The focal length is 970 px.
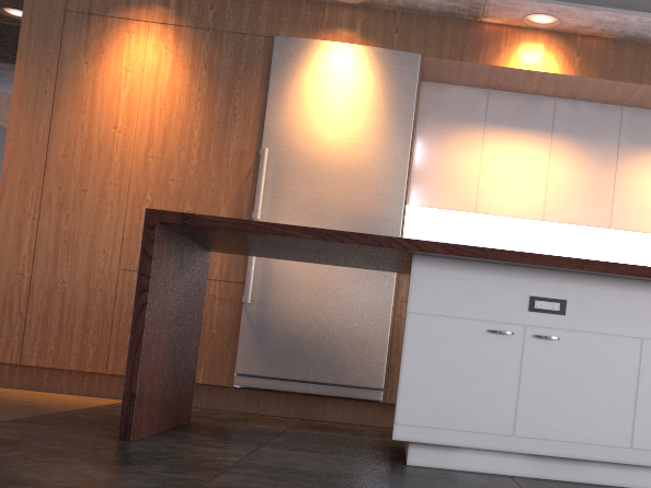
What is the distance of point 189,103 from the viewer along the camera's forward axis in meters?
6.51

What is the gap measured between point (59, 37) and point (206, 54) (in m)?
0.93

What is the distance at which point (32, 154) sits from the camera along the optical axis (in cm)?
654

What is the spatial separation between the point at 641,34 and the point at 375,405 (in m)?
2.96

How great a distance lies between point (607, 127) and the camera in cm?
685

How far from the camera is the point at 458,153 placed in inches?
272

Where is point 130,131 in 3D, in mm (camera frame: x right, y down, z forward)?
(-1226, -707, 6516)

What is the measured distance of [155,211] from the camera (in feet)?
13.6

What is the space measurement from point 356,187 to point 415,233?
952mm

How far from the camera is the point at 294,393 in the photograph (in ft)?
20.5

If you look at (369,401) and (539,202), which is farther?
(539,202)

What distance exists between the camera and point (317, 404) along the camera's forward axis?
628 centimetres

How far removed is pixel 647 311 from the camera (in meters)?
4.08

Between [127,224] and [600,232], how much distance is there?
331 cm

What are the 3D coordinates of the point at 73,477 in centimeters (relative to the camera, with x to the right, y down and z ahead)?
(-74, 70, 296)

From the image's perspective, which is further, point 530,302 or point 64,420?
point 64,420

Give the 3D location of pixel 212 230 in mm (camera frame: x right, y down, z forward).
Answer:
(-474, -54, 4235)

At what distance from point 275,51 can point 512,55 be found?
1537 mm

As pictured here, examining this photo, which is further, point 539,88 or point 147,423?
point 539,88

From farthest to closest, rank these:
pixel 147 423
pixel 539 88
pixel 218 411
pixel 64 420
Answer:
pixel 539 88
pixel 218 411
pixel 64 420
pixel 147 423

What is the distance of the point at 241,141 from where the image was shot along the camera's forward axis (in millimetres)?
6462

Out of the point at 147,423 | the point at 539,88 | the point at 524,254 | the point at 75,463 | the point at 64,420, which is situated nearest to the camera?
the point at 75,463

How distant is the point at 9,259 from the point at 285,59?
2.16 m
